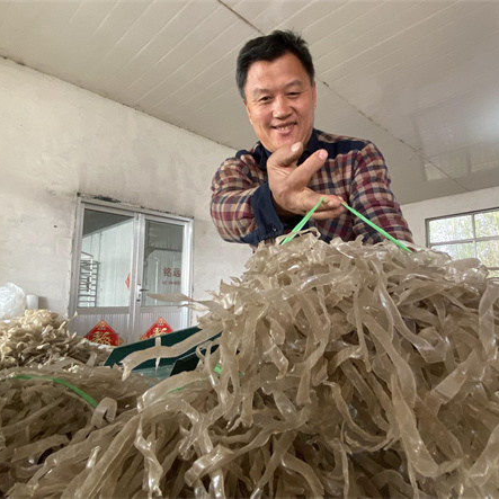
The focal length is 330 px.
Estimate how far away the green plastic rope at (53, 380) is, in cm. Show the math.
Opposite edges: (17, 374), (97, 404)
Real size: about 10.9 cm
Size in pixels = sqrt((97 - 17)^2 + (404 - 374)^2) = 85 px
Depth = focal length * real size / size in pixels = 330 * 10.9 / 85 = 42.3 cm
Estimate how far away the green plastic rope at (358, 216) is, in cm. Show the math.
Opposite edges: (280, 242), (412, 250)
Real size: about 17.0 cm
Size in pixels = sqrt((412 - 280)^2 + (250 - 242)^2) = 132 px
Depth = focal length * real size / size in pixels = 330 * 17.0 / 132 = 42.5 cm
